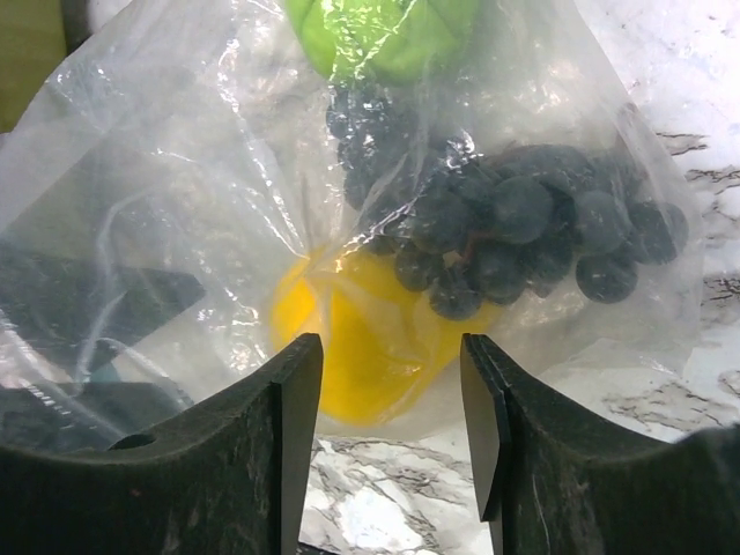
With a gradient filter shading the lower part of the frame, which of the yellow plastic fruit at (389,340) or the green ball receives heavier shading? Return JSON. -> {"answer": "the yellow plastic fruit"}
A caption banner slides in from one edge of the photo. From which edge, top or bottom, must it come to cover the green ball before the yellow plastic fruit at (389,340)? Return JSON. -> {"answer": "top"}
